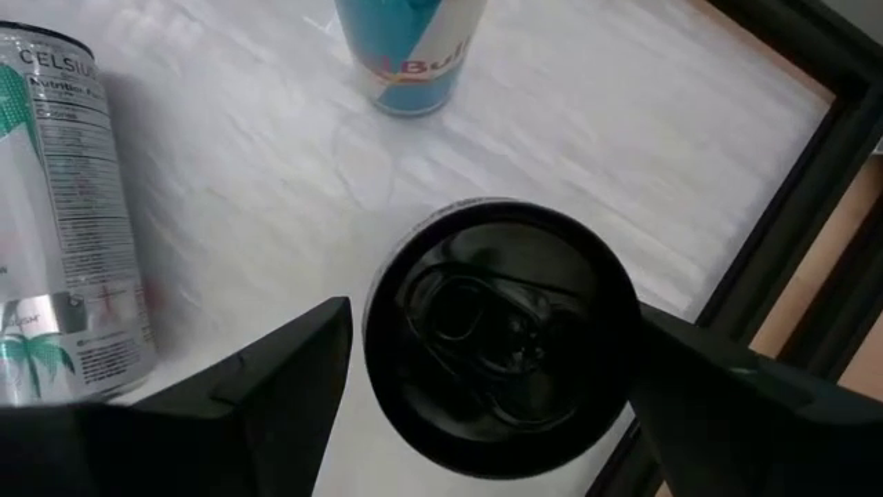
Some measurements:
[request] If the hand sits mid-frame, which side of it, right or left, has less room to spare because of the black frame bar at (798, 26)?
[reply] right
[request] When packing items in order from the camera's right side to its left side, would the gripper be packed before the black frame bar?
[reply] no
